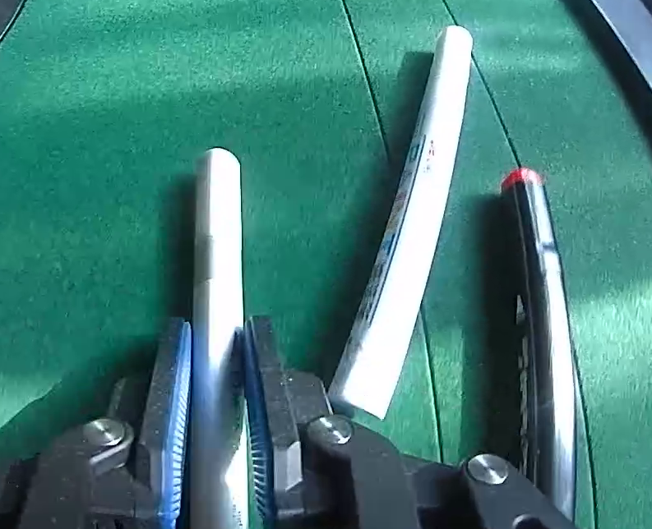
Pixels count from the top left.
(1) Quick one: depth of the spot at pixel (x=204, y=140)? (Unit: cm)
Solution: 16.2
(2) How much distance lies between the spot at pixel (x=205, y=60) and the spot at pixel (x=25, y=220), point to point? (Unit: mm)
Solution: 91
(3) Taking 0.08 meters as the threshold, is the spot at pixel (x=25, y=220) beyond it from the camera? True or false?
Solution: true
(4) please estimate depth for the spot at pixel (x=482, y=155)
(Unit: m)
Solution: 0.175
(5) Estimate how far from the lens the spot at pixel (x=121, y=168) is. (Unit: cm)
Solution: 15.4
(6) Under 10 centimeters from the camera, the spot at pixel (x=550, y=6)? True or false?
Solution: false
